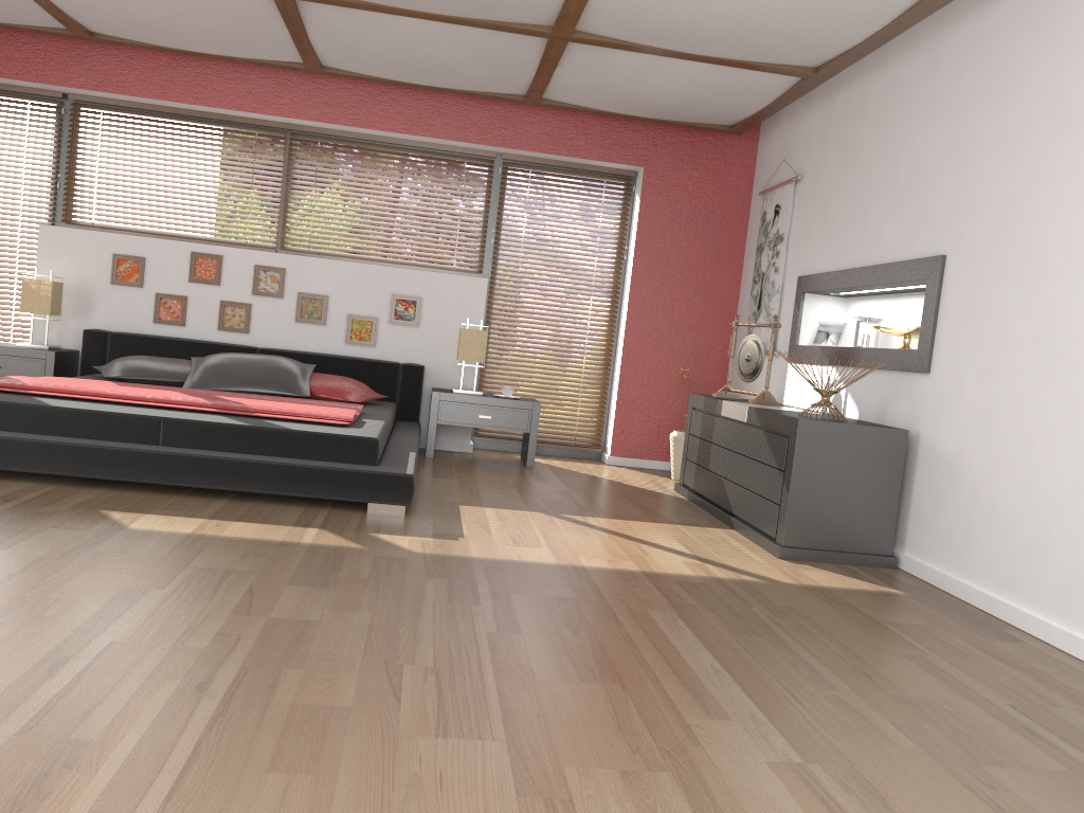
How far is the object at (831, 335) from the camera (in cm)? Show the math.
Edge pixels: (812, 344), (844, 323)
Real span ~ 22.3 cm
Span in the image = sqrt((844 - 812)**2 + (344 - 323)**2) = 38 px
Focal length ~ 940 px
Distance from the camera = focal length * real span / span in the image = 940 * 22.3 / 38 = 551.6 cm
